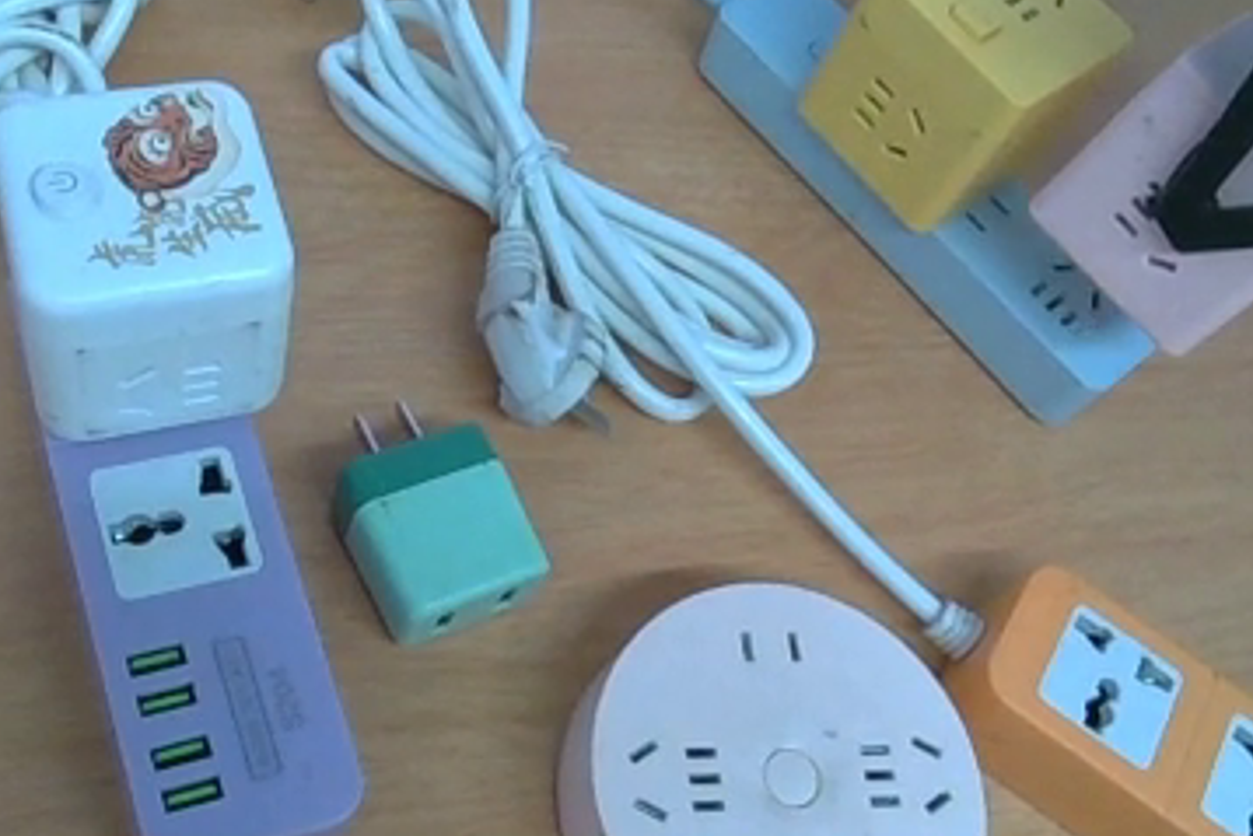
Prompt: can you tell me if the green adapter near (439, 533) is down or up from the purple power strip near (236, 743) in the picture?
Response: up

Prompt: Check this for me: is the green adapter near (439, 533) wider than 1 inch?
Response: yes

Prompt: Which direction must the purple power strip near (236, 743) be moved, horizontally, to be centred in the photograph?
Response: right

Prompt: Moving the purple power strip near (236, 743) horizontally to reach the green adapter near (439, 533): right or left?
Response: right

